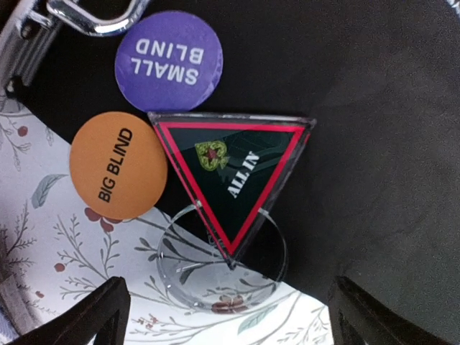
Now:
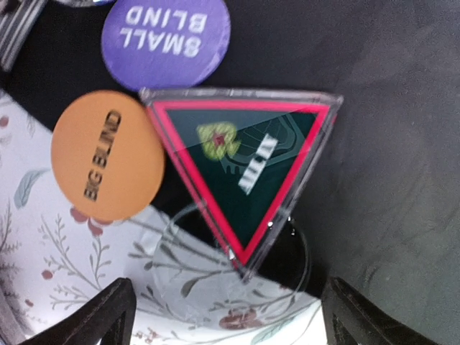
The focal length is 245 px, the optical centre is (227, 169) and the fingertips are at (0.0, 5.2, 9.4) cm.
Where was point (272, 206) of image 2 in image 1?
[254, 207]
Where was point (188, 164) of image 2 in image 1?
[186, 173]
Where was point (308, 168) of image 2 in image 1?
[285, 177]
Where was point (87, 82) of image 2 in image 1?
[102, 103]
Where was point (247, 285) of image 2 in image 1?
[234, 274]
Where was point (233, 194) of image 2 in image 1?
[223, 197]
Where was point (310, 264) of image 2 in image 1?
[287, 258]
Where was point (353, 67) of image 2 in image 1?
[328, 92]
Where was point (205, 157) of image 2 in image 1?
[202, 167]
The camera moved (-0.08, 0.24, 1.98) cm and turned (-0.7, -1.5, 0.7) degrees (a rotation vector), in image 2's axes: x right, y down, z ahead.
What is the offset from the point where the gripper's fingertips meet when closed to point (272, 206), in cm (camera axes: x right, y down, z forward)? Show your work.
Same point in image 1: (254, 207)
Lens distortion: small
With the camera's turn undone = (254, 207) rotated by (0.7, 1.5, -0.7) degrees = (261, 204)
Disparity in x = 261 - 272 = -11 px
Pixels from centre = 261 - 227 = 34 px
Depth = (focal length × move right - pixels from centre × move ahead) / disparity = (245 × (-0.08) - 34 × 1.98) / (-11) = (-19.6 - 67.32) / (-11) = -86.92 / (-11) = 7.9 cm
Right of the camera = (x - centre x) × depth / focal length = (272 - 227) × 7.9 / 245 = 1.5 cm
Down from the camera = (y - centre y) × depth / focal length = (206 - 169) × 7.9 / 245 = 1.2 cm
Offset = (right, down, depth) - fingertips = (1.5, 1.2, 7.9) - (0.0, 5.2, 9.4) = (1.5, -4.0, -1.5) cm
Between the fingers? no
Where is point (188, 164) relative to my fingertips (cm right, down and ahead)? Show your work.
Same point in image 1: (186, 173)
Lens distortion: small
With the camera's turn undone = (186, 173) rotated by (0.7, 1.5, -0.7) degrees = (193, 170)
Disparity in y = 170 - 164 = 6 px, too small to triangulate
Depth ≈ 7.6 cm
Right of the camera = (x - centre x) × depth / focal length = (188 - 227) × 7.6 / 245 = -1.2 cm
Down from the camera = (y - centre y) × depth / focal length = (164 - 169) × 7.6 / 245 = -0.2 cm
Offset = (right, down, depth) - fingertips = (-1.2, -0.2, 7.6) - (0.0, 5.2, 9.4) = (-1.2, -5.4, -1.8) cm
Between the fingers? no
